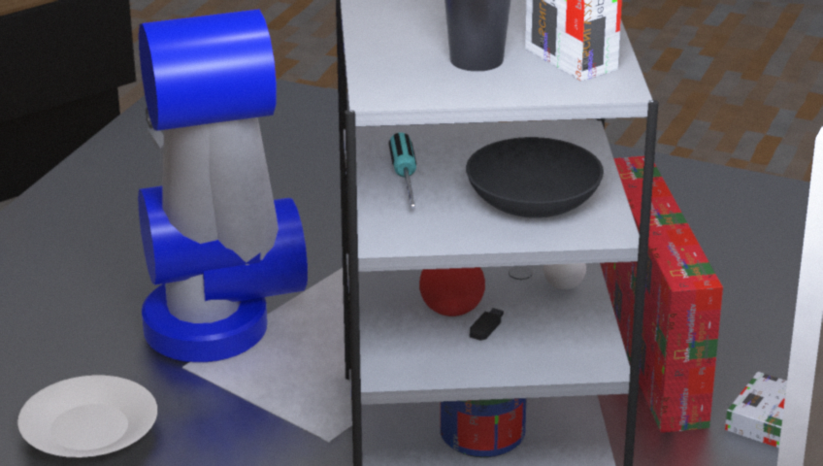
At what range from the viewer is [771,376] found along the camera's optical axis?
2.003m

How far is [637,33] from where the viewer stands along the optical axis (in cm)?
461.6

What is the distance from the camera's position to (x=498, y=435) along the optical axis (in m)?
1.883

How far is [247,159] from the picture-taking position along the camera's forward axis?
1.911 meters

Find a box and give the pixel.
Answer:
[759,410]

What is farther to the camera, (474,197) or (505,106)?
(474,197)

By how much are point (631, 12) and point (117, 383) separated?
2.934 m

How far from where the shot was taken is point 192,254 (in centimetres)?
201.3

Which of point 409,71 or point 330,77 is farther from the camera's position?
point 330,77

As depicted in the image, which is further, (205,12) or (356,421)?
(205,12)

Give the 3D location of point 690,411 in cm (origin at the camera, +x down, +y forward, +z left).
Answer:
(18.3, 195.2, -28.7)

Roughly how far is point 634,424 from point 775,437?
0.727 feet

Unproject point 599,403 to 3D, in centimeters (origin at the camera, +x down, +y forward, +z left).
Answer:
(17.8, 198.1, -19.6)

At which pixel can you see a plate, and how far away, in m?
(87, 416), 1.983 m

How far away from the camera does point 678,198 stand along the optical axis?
2383 millimetres

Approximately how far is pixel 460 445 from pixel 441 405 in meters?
0.045

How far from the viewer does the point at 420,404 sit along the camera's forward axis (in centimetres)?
198.1

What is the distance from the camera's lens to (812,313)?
1.418m

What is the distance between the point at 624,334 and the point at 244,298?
0.420m
